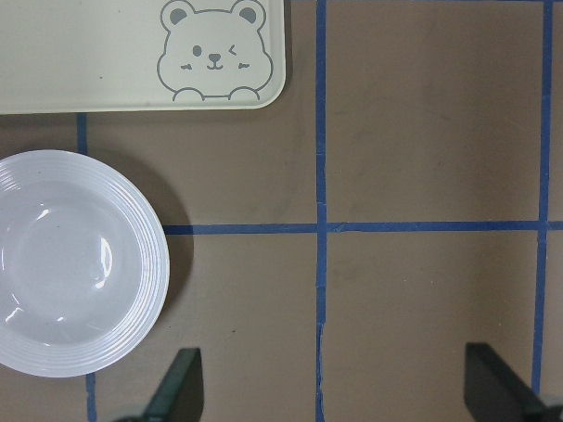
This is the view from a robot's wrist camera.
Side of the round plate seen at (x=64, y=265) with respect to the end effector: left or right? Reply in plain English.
left
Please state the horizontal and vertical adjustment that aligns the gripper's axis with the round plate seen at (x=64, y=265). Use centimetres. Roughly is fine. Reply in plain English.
Move the gripper 26 centimeters to the left and 4 centimeters down.
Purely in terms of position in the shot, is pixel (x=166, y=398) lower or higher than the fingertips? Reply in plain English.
Pixel (x=166, y=398) is lower in the shot.
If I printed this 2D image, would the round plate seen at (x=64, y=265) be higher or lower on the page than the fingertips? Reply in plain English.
The round plate seen at (x=64, y=265) is higher in the 2D image.
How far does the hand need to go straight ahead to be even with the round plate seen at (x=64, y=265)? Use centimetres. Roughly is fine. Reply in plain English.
It's 28 centimeters.
